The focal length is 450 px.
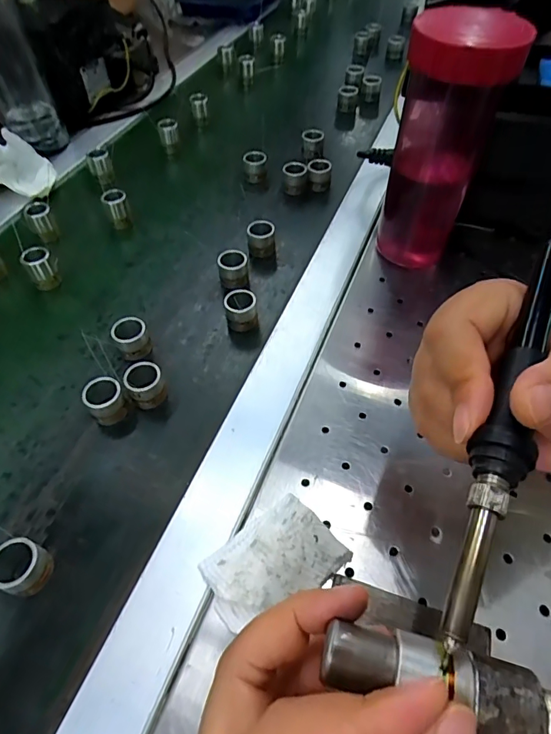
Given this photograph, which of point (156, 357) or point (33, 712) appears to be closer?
point (33, 712)

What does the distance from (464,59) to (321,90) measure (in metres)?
0.415

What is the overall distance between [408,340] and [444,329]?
0.554 ft

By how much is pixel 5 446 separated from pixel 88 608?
12.5cm

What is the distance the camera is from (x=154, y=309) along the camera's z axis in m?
0.375

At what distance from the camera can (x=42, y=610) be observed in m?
0.245

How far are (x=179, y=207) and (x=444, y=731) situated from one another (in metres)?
0.469

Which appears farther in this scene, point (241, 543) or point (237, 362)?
point (237, 362)

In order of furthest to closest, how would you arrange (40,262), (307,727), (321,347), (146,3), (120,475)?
(146,3)
(40,262)
(321,347)
(120,475)
(307,727)

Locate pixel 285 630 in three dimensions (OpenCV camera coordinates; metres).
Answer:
(0.004, 0.090, 0.154)

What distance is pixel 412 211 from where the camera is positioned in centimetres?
36.3

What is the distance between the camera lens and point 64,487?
0.927 ft

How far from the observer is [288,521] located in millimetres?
256

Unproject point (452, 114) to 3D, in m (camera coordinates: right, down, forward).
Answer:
(0.145, -0.207, 0.372)

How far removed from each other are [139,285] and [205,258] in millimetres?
65

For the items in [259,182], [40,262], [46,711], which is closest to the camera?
[46,711]

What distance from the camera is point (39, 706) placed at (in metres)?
0.218

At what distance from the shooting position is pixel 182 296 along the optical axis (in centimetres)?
38.8

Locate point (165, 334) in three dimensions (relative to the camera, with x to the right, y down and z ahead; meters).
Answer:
(-0.086, -0.025, 0.357)

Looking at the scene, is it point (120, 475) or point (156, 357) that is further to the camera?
point (156, 357)

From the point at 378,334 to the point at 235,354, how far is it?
112 mm

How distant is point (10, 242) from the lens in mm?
400

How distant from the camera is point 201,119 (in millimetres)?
596
